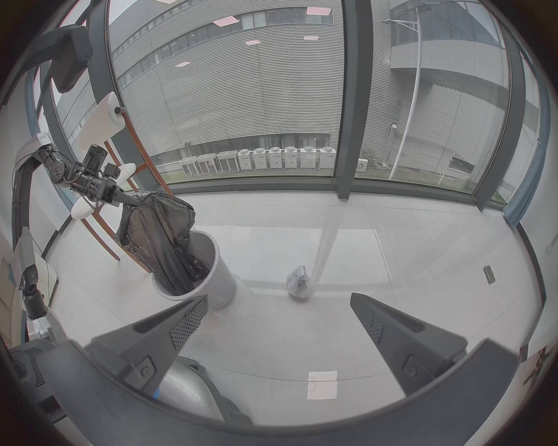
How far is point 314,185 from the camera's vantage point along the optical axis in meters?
0.857

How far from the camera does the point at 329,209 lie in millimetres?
748

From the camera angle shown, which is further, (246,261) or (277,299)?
(246,261)

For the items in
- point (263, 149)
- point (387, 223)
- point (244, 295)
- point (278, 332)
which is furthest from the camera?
point (263, 149)

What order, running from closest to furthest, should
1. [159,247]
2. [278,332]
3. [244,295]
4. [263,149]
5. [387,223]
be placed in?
[159,247] → [278,332] → [244,295] → [387,223] → [263,149]

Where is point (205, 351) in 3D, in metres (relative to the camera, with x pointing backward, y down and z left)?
(-0.388, 0.439, 0.249)

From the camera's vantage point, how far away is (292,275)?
510 mm

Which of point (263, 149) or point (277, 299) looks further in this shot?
point (263, 149)

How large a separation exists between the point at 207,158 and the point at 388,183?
1.192 meters

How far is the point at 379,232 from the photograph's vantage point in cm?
62.8

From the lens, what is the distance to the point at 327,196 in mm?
814

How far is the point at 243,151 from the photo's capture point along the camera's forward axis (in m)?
0.849

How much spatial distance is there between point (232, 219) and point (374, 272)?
27.85 inches

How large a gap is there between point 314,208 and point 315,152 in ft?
1.145

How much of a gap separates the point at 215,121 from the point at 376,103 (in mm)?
890

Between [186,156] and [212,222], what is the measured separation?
21.78 inches

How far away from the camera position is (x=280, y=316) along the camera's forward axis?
46.3cm

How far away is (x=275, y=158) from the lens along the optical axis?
86.9 cm

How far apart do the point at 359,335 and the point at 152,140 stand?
1.571m

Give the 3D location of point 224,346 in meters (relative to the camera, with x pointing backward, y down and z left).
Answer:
(-0.402, 0.413, 0.180)

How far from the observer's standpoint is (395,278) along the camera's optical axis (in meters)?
0.483

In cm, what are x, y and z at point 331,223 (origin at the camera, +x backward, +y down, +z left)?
(-69.2, -0.5, -25.9)

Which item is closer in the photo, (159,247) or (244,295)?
(159,247)
